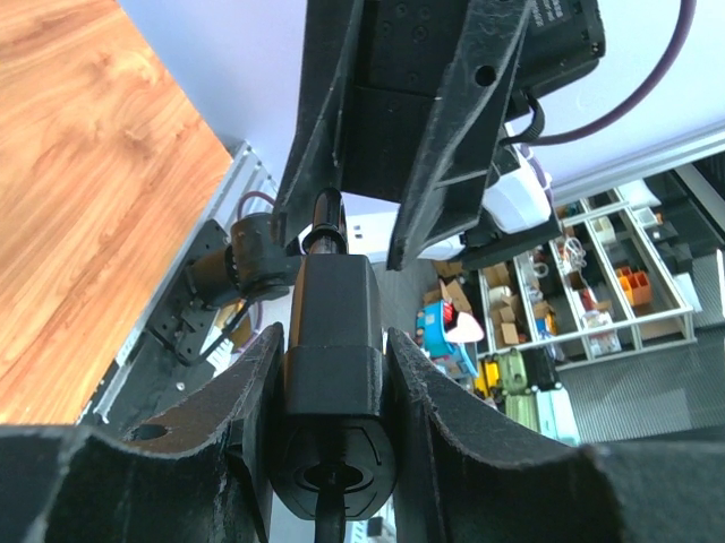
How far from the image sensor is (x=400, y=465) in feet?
0.326

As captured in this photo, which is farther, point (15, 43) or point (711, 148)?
point (711, 148)

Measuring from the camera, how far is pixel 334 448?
9.5 centimetres

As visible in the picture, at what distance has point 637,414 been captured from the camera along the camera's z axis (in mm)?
3960

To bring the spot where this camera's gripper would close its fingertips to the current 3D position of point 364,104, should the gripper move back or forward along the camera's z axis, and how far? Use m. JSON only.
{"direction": "forward", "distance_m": 0.062}

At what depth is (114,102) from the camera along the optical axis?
55.3 cm

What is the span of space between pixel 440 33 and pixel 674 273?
190.71 inches

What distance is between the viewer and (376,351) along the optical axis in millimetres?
106

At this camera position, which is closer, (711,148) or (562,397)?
(711,148)

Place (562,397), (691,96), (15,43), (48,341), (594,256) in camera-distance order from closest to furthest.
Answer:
(48,341) < (15,43) < (691,96) < (562,397) < (594,256)

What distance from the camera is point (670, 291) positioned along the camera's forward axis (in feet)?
13.555

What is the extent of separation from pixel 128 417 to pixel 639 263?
4827 millimetres

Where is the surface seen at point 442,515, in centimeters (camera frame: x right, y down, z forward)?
(1.0, 3.2, 6.4)

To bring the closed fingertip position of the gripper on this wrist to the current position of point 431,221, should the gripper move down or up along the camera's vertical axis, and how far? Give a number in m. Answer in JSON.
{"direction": "up", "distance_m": 0.039}

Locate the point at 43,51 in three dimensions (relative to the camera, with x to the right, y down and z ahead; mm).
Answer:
(-325, -224, 480)

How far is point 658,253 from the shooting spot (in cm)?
427.4

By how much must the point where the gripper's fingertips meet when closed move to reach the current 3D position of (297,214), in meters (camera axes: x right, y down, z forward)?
(-0.015, -0.039, 0.024)

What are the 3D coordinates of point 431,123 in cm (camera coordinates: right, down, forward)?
(2.4, -5.3, 17.6)

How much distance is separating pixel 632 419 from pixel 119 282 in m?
4.380

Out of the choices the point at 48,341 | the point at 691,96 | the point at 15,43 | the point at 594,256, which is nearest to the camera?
the point at 48,341

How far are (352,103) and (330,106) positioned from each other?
0.029 metres

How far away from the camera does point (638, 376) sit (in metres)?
4.130

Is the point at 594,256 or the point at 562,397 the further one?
the point at 594,256

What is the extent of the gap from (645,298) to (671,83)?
4148 mm

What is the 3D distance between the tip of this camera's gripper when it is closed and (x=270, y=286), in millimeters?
378

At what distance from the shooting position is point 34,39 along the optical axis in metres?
0.476

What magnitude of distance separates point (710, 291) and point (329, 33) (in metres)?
5.007
